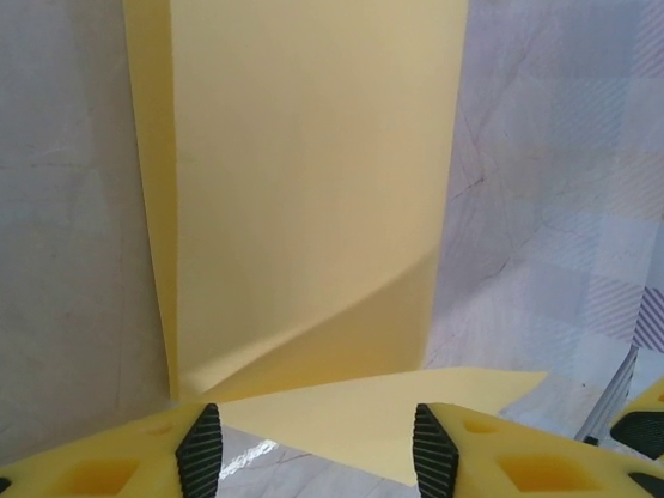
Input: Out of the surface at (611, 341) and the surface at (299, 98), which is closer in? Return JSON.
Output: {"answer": "surface at (299, 98)"}
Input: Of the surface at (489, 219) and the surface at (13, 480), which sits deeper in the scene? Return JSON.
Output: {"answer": "surface at (489, 219)"}
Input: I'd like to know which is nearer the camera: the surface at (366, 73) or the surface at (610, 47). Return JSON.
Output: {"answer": "surface at (366, 73)"}
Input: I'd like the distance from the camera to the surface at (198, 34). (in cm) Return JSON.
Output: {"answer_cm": 7.9}
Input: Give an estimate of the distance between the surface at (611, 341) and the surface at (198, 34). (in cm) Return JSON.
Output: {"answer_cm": 52.9}
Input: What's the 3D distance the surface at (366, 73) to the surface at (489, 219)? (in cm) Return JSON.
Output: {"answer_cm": 10.2}
